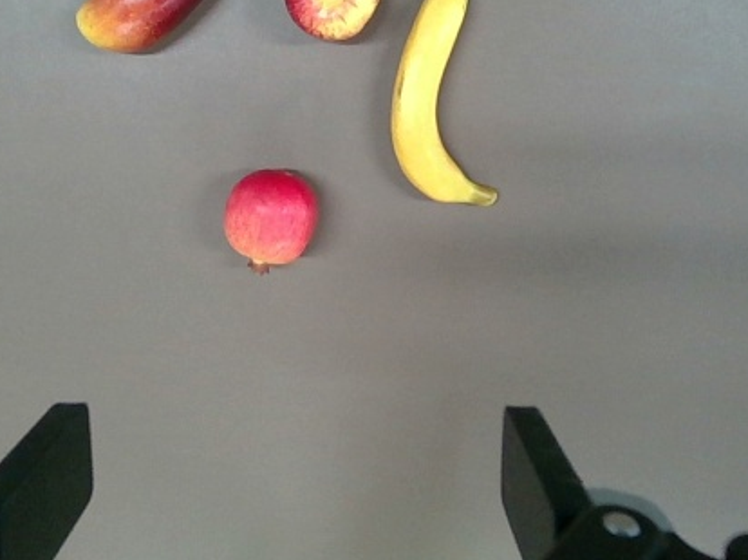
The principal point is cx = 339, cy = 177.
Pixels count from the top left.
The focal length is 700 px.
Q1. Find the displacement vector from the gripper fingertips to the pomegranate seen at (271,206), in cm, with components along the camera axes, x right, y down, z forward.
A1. (-4.4, -3.9, 39.3)

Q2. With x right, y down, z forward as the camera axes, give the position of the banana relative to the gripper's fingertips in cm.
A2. (8.3, -7.2, 41.2)

